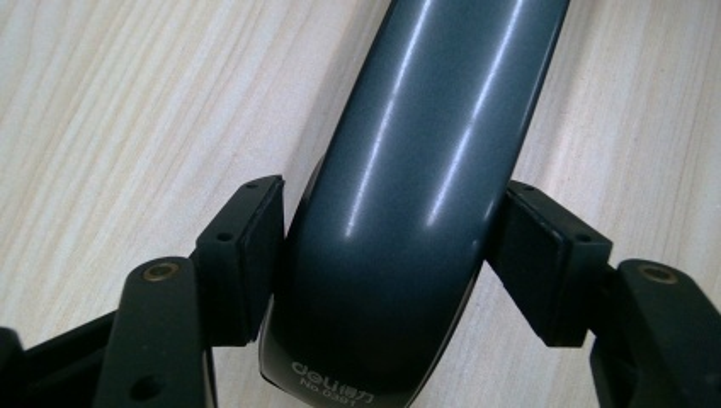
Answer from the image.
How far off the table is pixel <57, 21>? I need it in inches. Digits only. 0.0
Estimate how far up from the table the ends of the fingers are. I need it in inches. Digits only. 1.1
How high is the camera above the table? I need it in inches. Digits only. 5.5
